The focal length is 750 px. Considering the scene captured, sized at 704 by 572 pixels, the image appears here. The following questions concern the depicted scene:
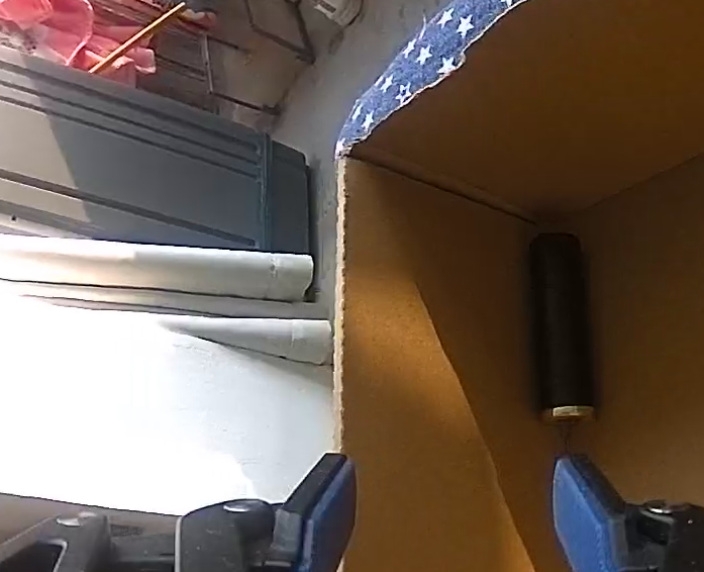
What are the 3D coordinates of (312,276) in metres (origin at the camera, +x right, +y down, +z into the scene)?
(-0.072, -0.018, 1.382)

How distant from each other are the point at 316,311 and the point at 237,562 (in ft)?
4.27

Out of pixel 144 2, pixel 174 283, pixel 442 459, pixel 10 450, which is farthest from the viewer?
pixel 144 2

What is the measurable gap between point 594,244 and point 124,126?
130.5 cm

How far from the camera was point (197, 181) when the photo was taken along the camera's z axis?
4.866 ft

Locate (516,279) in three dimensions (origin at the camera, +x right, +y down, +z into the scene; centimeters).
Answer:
(6.9, -0.3, 31.2)

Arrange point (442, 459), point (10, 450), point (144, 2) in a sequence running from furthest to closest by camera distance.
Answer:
point (144, 2) > point (10, 450) > point (442, 459)

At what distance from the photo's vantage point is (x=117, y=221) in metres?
1.33

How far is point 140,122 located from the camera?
1.48m

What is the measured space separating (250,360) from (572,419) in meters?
1.03

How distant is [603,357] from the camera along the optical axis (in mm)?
299

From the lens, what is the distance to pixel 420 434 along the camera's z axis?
25.6 centimetres

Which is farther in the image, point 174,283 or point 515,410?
point 174,283

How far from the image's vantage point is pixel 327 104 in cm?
175.1

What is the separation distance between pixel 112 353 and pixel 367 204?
3.217 ft

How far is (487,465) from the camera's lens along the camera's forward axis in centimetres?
27.0

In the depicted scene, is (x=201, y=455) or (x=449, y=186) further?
(x=201, y=455)

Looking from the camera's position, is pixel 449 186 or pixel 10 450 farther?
pixel 10 450

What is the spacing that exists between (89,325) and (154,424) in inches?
7.55

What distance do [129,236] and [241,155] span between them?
0.36 metres

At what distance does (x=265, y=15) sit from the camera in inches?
78.47

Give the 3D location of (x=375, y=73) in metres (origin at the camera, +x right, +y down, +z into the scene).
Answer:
(0.044, -0.464, 1.609)

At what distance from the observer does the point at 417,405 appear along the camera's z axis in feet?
0.85
